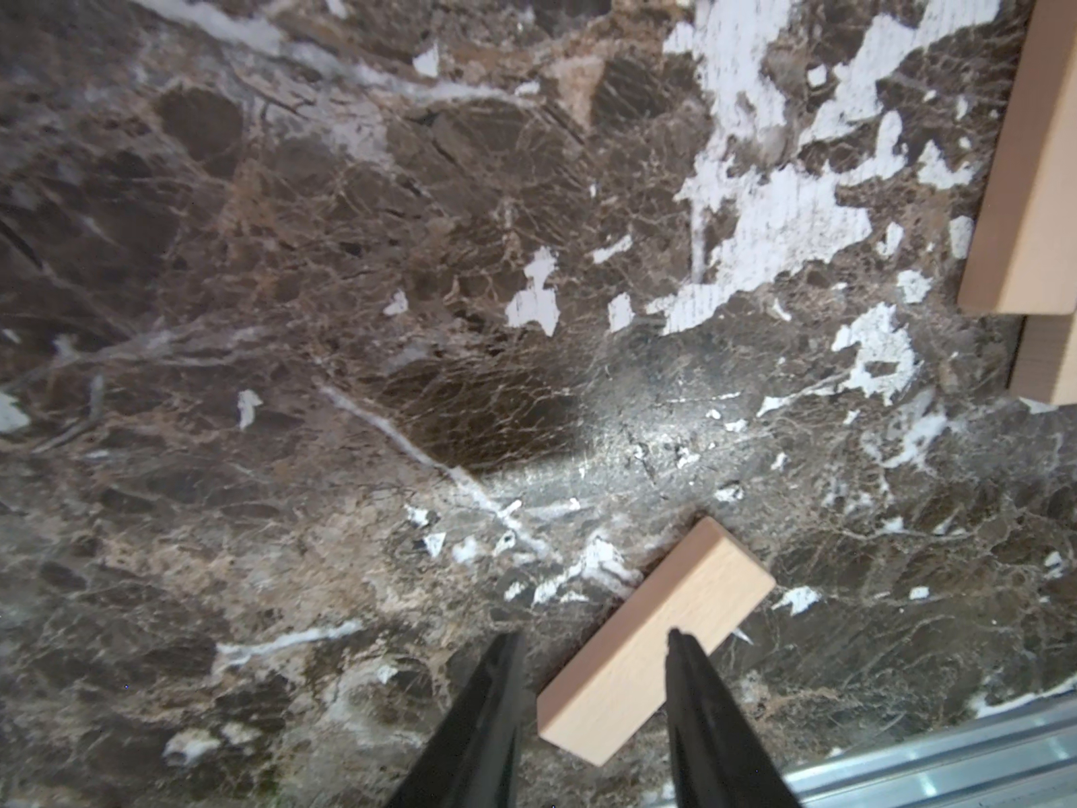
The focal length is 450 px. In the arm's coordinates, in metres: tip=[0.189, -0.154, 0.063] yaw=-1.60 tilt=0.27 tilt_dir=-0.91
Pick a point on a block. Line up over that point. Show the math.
Block: pixel (711, 582)
Spot straight below the gripper: (562, 521)
Error right in the image ≈ 0.045 m
Error up in the image ≈ -0.018 m
Image right, in the arm's axes = (cos(yaw), sin(yaw)) = (cos(-1.60), sin(-1.60)) = (-0.029, -1.000)
Image up, in the arm's axes = (-sin(yaw), cos(yaw)) = (1.000, -0.029)
Move = error right * image right + error up * image up = 0.045 * (-0.029, -1.000) + (-0.018) * (1.000, -0.029) = (-0.019, -0.044) m
New position = tip + move = (0.189, -0.154) + (-0.019, -0.044) = (0.170, -0.198) m
Distance to move = sqrt((-0.019)^2 + (-0.044)^2) = 0.048 m
Lined up to begin with (within 0.02 m)? 0.048 >= 0.02, so no
